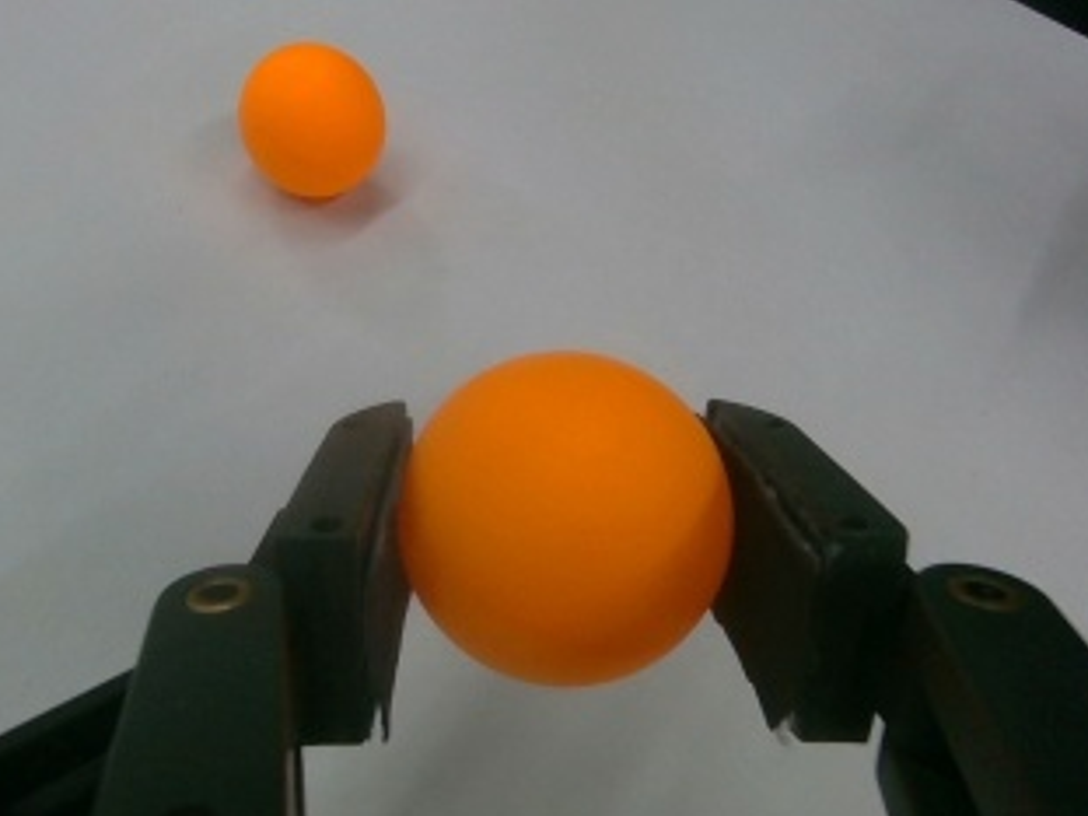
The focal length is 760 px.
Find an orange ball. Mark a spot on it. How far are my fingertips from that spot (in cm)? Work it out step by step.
Where the fingertips would meet: pixel (548, 467), depth ≈ 11.4 cm
Orange ball: pixel (309, 110), depth ≈ 19.4 cm
Ahead = object depth - fingertip depth = 19.4 - 11.4 = 8.0 cm
Right of the fingertips ≈ -5.4 cm
Down from the fingertips ≈ -8.6 cm
Straight-line distance = √(ahead² + right² + down²) = √(8.0² + (-5.4)² + (-8.6)²) = 12.9 cm
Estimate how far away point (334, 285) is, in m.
0.208
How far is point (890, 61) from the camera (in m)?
0.324
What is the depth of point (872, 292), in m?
0.246
